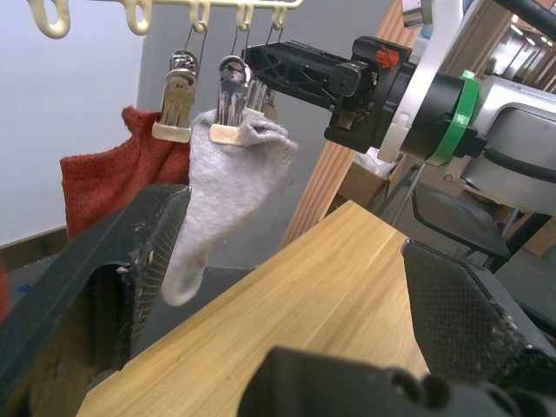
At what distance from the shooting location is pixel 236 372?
321mm

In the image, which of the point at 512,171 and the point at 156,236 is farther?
the point at 512,171

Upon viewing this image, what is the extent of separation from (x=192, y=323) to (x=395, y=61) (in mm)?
306

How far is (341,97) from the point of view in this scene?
0.584ft

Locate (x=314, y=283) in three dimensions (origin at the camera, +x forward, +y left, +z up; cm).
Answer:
(42.6, -4.6, -9.4)

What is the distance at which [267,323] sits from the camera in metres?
0.370

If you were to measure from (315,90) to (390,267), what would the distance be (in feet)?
1.142

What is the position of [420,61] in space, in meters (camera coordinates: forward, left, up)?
(0.170, -0.072, 0.074)

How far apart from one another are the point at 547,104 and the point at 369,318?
292 mm

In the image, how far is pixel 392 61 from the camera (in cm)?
17.3

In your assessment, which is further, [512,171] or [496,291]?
[512,171]

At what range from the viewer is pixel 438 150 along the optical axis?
0.185m

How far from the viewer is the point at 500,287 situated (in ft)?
0.240

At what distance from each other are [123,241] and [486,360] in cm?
7.4

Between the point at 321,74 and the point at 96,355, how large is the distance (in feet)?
0.520

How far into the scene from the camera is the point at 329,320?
1.263 feet

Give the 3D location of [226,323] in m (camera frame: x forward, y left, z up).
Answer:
(0.363, 0.054, -0.123)

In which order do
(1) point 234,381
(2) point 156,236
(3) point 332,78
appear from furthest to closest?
1. (1) point 234,381
2. (3) point 332,78
3. (2) point 156,236

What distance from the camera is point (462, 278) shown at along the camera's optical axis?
0.076 m

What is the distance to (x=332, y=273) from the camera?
0.445 metres

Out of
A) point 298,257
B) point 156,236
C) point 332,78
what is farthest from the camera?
point 298,257

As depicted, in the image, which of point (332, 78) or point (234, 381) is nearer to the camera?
point (332, 78)

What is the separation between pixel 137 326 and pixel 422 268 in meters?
0.073
